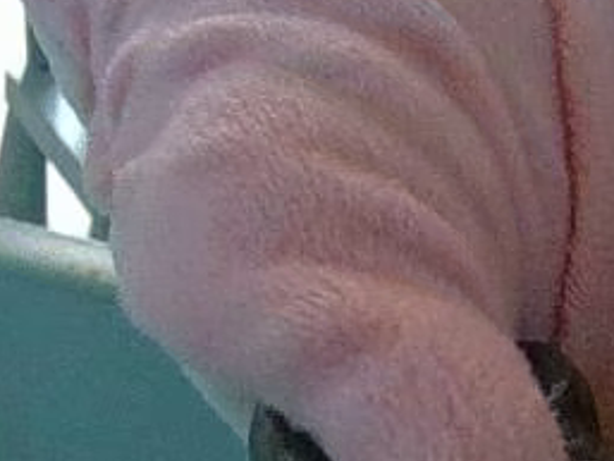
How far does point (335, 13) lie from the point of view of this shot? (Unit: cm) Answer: Point (335, 13) sits about 10.3 centimeters away.
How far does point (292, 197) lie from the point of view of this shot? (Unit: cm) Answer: Point (292, 197) sits about 7.6 centimeters away.
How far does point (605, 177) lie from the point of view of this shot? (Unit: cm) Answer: Point (605, 177) sits about 10.6 centimeters away.
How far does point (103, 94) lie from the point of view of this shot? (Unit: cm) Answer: Point (103, 94) sits about 11.2 centimeters away.
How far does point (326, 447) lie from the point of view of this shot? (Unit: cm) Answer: Point (326, 447) sits about 6.3 centimeters away.
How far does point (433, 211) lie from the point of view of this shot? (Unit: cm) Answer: Point (433, 211) sits about 8.2 centimeters away.
